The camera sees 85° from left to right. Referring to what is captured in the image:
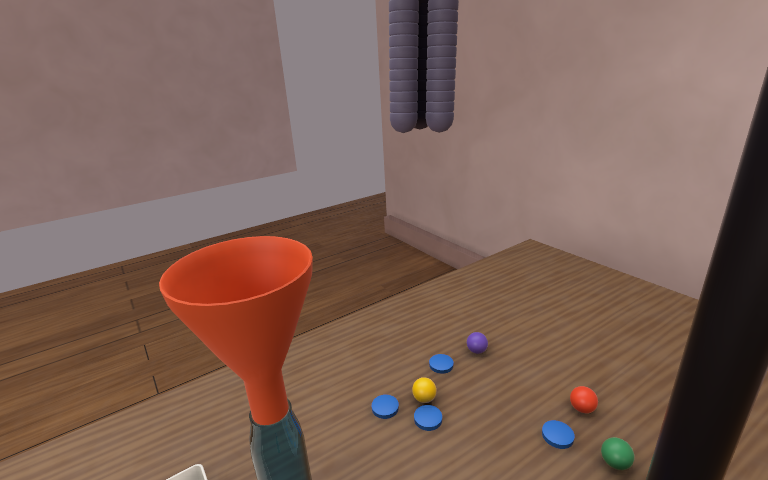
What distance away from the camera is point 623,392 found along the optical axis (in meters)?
0.690

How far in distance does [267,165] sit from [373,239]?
94.05 inches

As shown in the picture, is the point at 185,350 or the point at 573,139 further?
the point at 185,350

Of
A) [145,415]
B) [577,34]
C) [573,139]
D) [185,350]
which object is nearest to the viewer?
[145,415]

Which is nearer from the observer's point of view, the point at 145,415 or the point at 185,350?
the point at 145,415

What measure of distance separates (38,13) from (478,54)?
3.694 m

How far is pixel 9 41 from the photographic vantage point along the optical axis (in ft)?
11.219

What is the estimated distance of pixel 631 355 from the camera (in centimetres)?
77.0

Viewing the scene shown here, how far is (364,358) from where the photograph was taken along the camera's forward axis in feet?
2.627

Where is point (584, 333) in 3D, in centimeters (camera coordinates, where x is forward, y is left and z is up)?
(83.5, -39.8, -18.5)

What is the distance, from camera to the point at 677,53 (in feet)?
4.779

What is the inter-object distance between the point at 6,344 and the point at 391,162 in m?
2.453

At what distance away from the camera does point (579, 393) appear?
0.648 meters

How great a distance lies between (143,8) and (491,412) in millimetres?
4634

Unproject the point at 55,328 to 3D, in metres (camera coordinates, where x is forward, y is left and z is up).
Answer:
(2.294, 1.790, -0.482)

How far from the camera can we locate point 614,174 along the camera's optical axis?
1750 millimetres

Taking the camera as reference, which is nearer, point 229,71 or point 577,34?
point 577,34

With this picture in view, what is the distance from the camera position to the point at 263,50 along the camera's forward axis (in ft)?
14.943

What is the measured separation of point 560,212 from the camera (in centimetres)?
201.1

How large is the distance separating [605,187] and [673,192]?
0.260 meters

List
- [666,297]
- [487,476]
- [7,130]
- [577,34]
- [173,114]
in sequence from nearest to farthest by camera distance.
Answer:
1. [487,476]
2. [666,297]
3. [577,34]
4. [7,130]
5. [173,114]

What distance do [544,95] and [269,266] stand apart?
184.8cm

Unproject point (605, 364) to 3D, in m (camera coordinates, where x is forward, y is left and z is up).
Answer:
(0.752, -0.396, -0.222)
